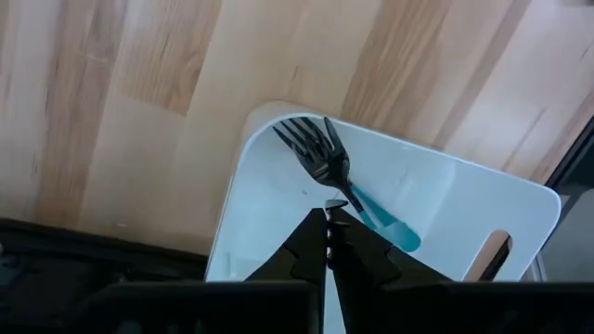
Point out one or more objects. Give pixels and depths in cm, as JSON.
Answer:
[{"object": "teal-handled fork", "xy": [327, 160], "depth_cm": 19.7}]

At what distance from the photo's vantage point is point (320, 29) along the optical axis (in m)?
0.190

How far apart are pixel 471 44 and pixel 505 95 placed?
0.192ft

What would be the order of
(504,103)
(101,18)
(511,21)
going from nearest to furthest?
(101,18)
(511,21)
(504,103)

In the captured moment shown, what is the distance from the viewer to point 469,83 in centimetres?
23.3

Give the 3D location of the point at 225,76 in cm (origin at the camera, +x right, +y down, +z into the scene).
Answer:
(-4.6, -5.8, 18.7)

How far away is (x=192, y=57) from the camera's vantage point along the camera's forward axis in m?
0.178

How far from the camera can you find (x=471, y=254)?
0.250 metres

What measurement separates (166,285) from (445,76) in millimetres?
243

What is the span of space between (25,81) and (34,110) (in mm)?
16

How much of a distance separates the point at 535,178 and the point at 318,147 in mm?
239

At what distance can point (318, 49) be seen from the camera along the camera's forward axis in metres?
0.195

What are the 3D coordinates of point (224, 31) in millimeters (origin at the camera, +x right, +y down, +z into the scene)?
(-45, -82, 177)

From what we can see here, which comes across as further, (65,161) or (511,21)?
(511,21)

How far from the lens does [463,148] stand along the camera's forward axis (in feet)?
0.841

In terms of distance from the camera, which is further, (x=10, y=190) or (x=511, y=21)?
(x=511, y=21)

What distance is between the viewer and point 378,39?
0.202m

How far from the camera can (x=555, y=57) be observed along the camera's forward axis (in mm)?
244
